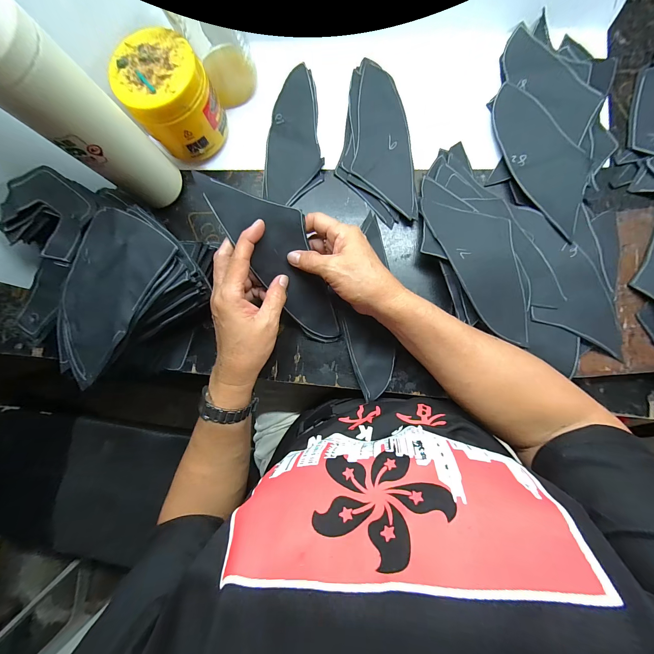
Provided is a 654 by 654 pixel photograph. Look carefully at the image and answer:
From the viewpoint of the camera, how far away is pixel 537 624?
5.00 inches

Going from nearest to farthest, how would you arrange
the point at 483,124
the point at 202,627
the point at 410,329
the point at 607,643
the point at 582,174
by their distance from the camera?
the point at 607,643
the point at 202,627
the point at 410,329
the point at 582,174
the point at 483,124

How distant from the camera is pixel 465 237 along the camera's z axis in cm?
30.3

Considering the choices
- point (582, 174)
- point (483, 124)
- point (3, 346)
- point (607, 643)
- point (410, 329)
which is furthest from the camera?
point (3, 346)

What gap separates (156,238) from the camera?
10.98 inches

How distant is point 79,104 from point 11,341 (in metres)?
0.345

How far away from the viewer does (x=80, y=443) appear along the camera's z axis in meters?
0.600

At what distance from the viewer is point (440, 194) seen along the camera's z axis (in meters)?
0.330

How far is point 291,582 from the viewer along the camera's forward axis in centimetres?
15.9

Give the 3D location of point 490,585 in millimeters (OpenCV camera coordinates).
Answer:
(84, 133, 144)

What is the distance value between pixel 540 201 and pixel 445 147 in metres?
0.126

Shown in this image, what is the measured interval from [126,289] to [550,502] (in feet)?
1.254

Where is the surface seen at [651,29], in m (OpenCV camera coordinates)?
(0.388, -0.356, 0.335)

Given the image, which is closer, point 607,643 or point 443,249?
point 607,643

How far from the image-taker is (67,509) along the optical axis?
1.933 ft

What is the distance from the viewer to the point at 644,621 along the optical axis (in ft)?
0.395

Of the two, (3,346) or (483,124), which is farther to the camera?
(3,346)

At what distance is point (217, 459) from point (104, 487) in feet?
1.720

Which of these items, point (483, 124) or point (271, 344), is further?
point (483, 124)

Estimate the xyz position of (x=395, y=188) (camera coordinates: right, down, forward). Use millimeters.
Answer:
(84, -171, 345)

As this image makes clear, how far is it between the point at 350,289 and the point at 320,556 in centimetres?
19.9

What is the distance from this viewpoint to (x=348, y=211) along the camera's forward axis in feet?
1.159

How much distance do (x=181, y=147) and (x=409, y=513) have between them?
0.440 m
